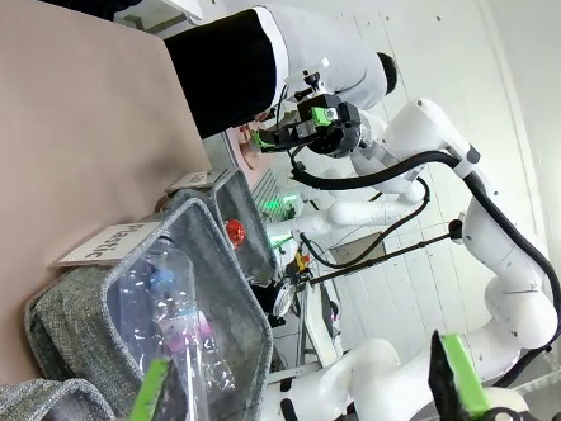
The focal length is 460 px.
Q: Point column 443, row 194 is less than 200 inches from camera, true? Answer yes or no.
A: Yes
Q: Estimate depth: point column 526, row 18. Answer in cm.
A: About 254 centimetres from the camera.
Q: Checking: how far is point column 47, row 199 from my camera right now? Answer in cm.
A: 40 centimetres or so.
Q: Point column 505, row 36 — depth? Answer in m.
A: Its depth is about 2.86 metres.
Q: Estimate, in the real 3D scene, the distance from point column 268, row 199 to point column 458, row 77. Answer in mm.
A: Roughly 1778 millimetres.
